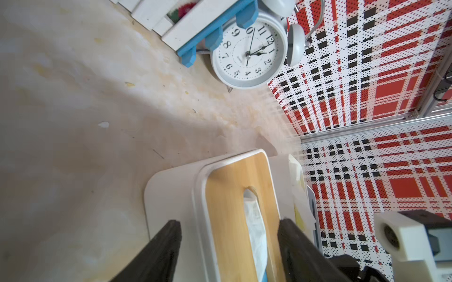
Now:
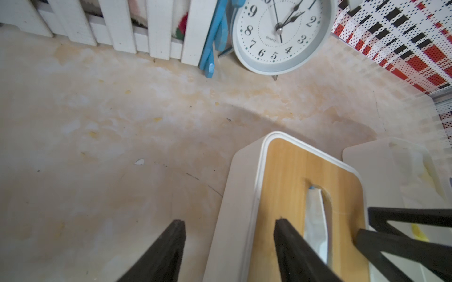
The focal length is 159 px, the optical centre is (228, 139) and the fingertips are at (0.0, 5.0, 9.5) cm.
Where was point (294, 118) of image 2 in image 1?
[238, 126]
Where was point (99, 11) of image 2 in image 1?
out of view
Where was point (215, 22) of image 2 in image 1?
[214, 25]
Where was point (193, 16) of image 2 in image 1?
[198, 10]
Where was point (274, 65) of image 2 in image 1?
[234, 80]
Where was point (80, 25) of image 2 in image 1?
out of view
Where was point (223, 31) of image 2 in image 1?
[219, 36]
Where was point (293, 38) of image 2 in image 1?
[253, 66]
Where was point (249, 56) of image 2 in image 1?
[219, 64]
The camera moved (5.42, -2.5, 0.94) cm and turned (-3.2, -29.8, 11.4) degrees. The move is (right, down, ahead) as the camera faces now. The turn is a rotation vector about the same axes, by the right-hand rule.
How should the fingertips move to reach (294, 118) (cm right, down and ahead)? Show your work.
Same point in image 1: (238, 126)
Lens distortion: small
With the camera's turn undone = (238, 126) rotated by (3.2, 29.8, -11.4) degrees = (328, 102)
Shift in x = 328 − 294 = 34 px
Pixels from centre = 328 − 228 = 100 px
Depth = (focal length × move right − pixels from centre × move ahead) / shift = (159 × 5.42 − 100 × 0.94) / 34 = (861.78 − 94) / 34 = 767.78 / 34 = 22.6 cm
Right of the camera = (x − centre x) × depth / focal length = (294 − 228) × 22.6 / 159 = 9.4 cm
Down from the camera = (y − centre y) × depth / focal length = (118 − 139) × 22.6 / 159 = -3.0 cm
From the fingertips = (right, down, depth) − fingertips = (9.4, -3.0, 22.6) − (0.0, 5.0, 9.5) = (9.4, -8.0, 13.1) cm
Between the fingers? no
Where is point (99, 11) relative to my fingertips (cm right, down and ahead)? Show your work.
Same point in image 1: out of view, so can't triangulate
Depth by eye ≈ 12.9 cm
Right of the camera ≈ -10.5 cm
Down from the camera ≈ -9.7 cm
From the fingertips = (right, down, depth) − fingertips = (-10.5, -9.7, 12.9) − (0.0, 5.0, 9.5) = (-10.5, -14.7, 3.4) cm
Between the fingers? no
